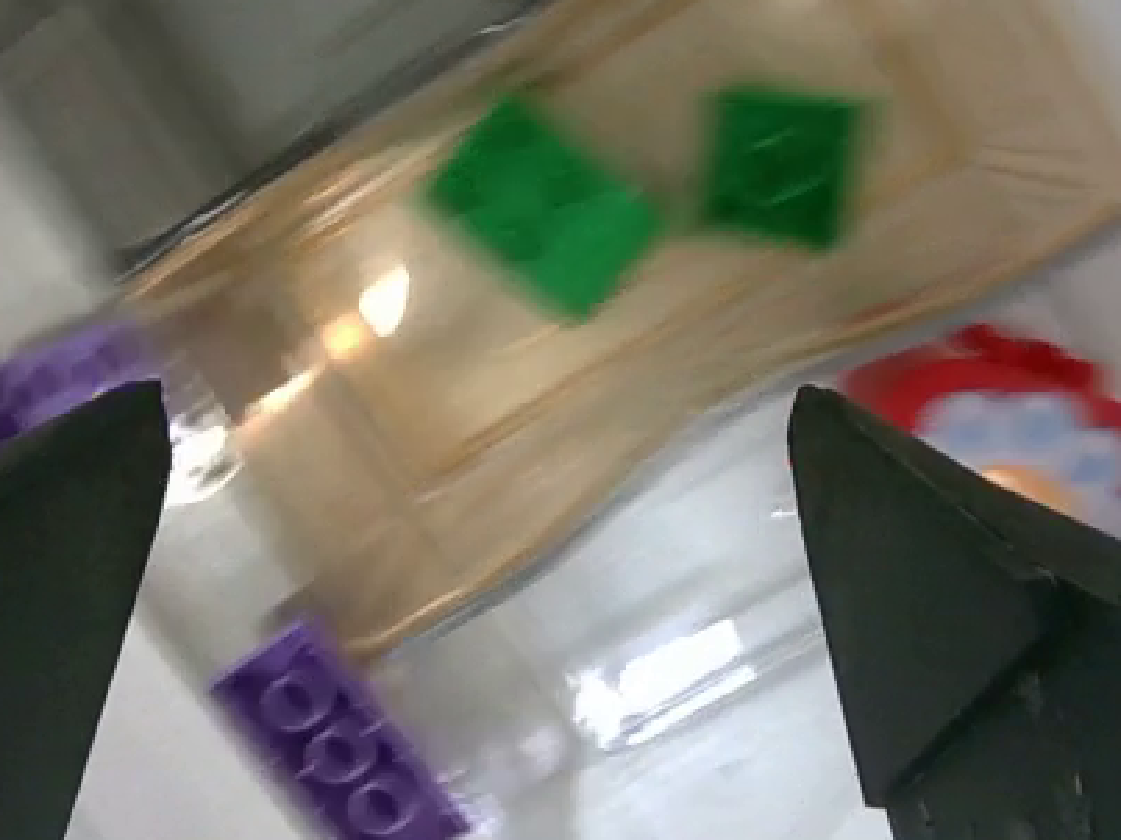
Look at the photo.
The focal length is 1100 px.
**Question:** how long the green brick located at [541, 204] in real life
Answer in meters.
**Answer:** Around 0.045 m, longest side.

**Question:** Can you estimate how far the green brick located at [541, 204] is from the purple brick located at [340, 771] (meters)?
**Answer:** Roughly 0.141 m.

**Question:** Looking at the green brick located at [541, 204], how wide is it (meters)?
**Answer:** Roughly 0.029 m.

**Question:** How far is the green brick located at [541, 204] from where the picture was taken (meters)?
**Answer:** Roughly 0.228 m.

